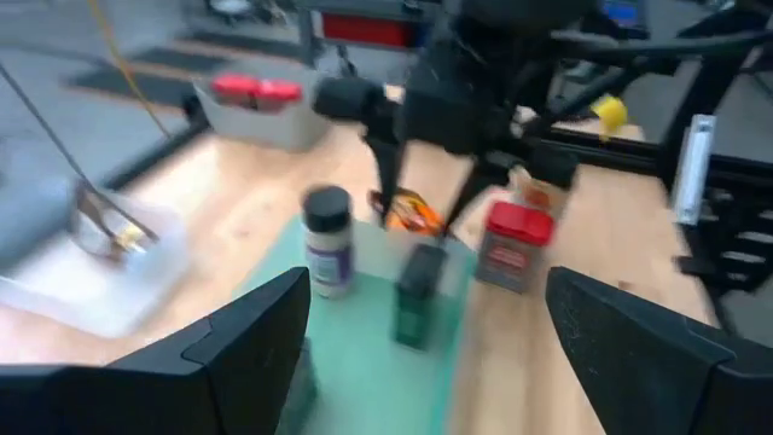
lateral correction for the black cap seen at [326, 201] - left
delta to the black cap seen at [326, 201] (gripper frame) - 6.7 cm left, then 4.6 cm down, then 23.5 cm forward
